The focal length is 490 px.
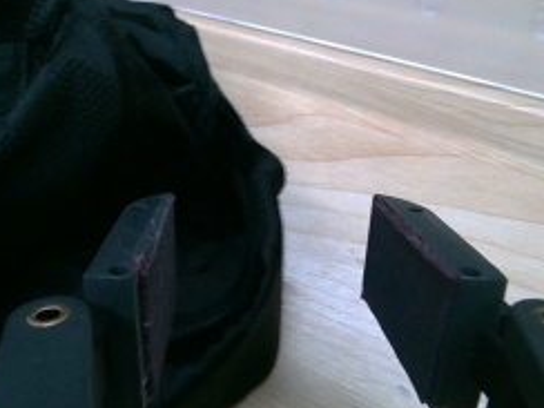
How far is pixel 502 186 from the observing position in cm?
17.7

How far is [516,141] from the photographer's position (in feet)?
0.615

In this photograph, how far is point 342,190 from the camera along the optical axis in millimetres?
180

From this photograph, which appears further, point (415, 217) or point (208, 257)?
point (208, 257)

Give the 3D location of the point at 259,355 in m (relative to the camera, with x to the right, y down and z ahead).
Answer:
(-0.004, 0.044, 0.139)

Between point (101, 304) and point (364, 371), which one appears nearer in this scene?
point (101, 304)

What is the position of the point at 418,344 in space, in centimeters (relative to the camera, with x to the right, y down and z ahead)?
(2.5, 2.4, 8.5)

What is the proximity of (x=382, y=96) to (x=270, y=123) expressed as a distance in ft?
0.155

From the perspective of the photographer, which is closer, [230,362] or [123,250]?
[123,250]

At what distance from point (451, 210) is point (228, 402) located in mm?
99

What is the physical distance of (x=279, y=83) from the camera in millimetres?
214

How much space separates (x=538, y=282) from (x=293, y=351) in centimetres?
7.9

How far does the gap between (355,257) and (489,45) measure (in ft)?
0.350

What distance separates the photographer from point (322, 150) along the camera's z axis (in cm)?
19.2

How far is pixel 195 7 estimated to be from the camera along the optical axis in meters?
0.253

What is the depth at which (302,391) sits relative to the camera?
142 millimetres

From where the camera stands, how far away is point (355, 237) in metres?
0.169

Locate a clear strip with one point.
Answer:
[431, 10]
